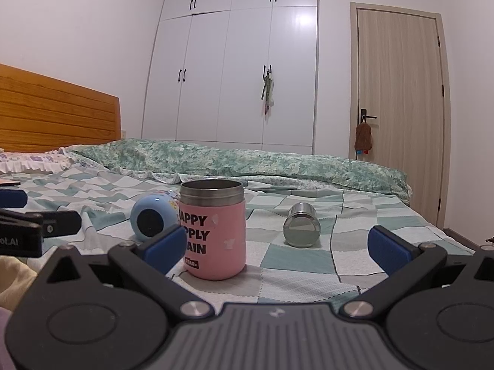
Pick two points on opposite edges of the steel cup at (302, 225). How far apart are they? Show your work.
Real size ≈ 6.2 cm
Edges: (283, 225), (320, 225)
Size in the image = 320 - 283 = 37 px
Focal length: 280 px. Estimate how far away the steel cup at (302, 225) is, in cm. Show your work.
Distance = focal length · real size / size in the image = 280 · 6.2 / 37 = 46.9 cm
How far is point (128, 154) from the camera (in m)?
1.336
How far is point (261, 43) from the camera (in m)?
2.360
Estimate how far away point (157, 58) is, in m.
2.540
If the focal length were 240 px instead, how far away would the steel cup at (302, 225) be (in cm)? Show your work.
Distance = focal length · real size / size in the image = 240 · 6.2 / 37 = 40.2 cm
